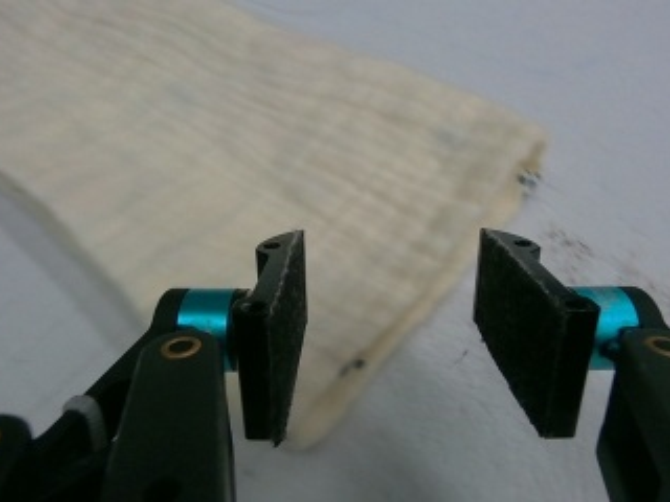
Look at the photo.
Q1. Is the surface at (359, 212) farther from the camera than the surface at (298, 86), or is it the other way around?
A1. The surface at (298, 86).

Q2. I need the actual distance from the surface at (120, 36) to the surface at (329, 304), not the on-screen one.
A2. 20.9 centimetres.

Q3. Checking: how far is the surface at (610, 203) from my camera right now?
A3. 16.4 centimetres.

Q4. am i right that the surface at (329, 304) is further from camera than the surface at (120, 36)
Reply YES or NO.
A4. NO.

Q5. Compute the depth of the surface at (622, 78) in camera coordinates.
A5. 20.8 centimetres.

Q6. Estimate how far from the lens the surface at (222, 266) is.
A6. 15.7 centimetres.

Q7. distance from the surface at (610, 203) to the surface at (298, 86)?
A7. 14.3 centimetres.

